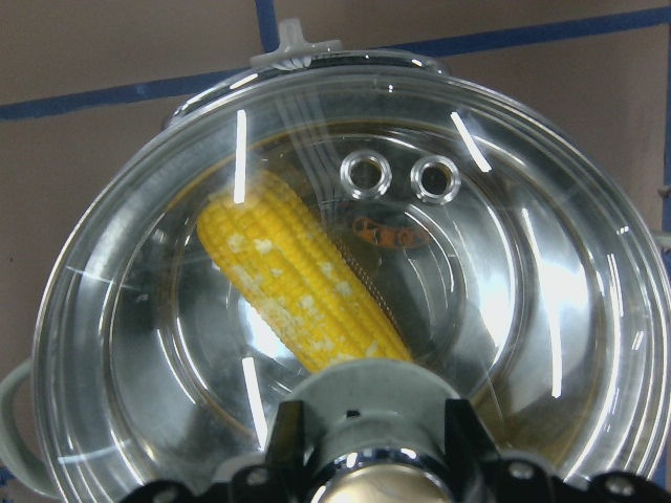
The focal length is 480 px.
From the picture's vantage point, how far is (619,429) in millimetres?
202

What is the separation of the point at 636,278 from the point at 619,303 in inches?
0.62

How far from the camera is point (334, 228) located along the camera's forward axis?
0.26m

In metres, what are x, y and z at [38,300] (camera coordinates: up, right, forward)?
(-0.033, -0.193, 0.306)

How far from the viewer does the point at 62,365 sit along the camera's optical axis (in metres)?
0.19

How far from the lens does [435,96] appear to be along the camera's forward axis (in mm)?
179

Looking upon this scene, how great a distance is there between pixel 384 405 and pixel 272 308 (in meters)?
0.08

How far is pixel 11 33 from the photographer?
266 mm

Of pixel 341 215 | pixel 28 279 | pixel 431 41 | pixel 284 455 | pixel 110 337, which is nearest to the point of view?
pixel 284 455

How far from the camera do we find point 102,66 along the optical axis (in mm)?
273

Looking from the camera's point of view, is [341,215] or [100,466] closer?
[100,466]

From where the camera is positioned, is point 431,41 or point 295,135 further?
point 431,41

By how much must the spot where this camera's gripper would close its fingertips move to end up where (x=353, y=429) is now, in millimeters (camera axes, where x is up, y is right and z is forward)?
(7, -7, -19)

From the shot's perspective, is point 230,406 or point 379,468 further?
point 230,406

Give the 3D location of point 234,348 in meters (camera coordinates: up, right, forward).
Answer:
(-0.057, -0.061, 0.275)

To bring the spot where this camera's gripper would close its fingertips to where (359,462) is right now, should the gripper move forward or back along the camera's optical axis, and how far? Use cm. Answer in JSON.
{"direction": "back", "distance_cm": 3.1}

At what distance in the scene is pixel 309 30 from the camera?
0.27 metres

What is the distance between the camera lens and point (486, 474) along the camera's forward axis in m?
0.12

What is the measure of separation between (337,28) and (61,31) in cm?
15.3

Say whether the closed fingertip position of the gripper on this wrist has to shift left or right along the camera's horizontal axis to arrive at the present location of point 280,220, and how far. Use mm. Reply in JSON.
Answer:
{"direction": "left", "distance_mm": 37}

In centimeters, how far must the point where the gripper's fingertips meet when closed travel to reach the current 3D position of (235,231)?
9.8

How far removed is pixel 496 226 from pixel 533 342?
0.210 ft

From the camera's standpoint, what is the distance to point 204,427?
254 millimetres

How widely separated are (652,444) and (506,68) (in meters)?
0.21

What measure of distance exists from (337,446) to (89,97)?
24.6cm

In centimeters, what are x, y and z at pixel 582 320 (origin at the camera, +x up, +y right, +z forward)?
(-3.3, 11.0, 22.0)

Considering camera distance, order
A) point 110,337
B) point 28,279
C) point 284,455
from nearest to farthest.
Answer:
point 284,455, point 110,337, point 28,279
